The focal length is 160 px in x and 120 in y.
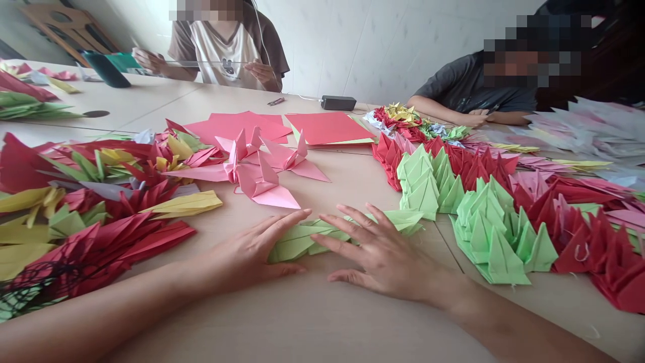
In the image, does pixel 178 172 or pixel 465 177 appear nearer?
pixel 178 172

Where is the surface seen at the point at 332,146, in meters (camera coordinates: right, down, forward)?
(0.042, -0.131, 0.442)

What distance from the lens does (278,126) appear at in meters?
0.485

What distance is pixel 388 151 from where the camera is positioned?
390 mm

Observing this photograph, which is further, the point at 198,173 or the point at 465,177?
the point at 465,177

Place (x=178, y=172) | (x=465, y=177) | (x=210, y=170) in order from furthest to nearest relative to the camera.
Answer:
1. (x=465, y=177)
2. (x=210, y=170)
3. (x=178, y=172)

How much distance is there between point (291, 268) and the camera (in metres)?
0.190

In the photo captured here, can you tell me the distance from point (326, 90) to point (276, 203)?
1.758 m

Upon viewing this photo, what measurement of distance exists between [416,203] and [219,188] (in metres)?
0.372

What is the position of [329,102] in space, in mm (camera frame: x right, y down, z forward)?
(46, -403, 608)

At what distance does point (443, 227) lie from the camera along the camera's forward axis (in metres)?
0.293

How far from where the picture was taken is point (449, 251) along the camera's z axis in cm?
25.9

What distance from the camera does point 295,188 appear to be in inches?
12.78

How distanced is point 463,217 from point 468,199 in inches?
1.75

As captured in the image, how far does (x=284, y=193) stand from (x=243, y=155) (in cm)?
15.2

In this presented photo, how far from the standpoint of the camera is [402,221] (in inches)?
9.73

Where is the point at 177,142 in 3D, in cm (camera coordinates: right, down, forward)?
(-28.8, -10.8, 32.6)

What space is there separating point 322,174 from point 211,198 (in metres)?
0.213

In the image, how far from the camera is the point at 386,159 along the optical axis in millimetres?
379

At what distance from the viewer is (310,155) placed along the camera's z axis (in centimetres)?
40.8

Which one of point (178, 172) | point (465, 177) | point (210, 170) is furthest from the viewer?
point (465, 177)

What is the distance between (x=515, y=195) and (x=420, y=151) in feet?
0.699
